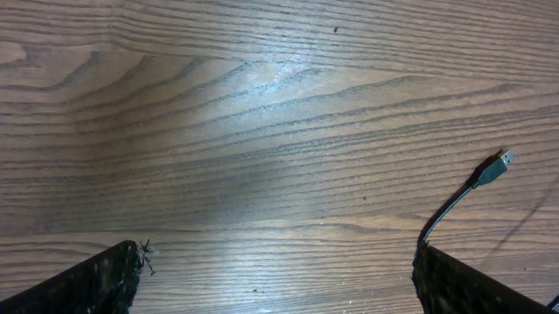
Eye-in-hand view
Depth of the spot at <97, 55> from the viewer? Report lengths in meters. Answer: Close to 0.177 meters.
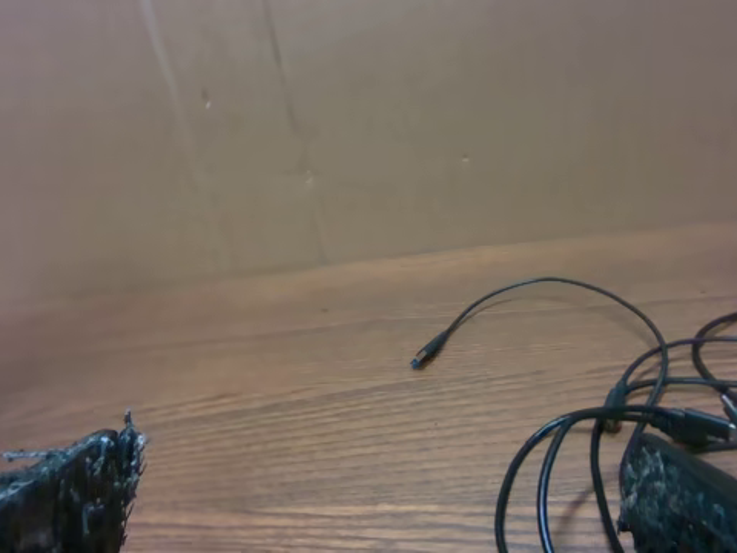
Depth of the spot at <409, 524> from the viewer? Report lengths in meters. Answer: Close to 0.288 meters.
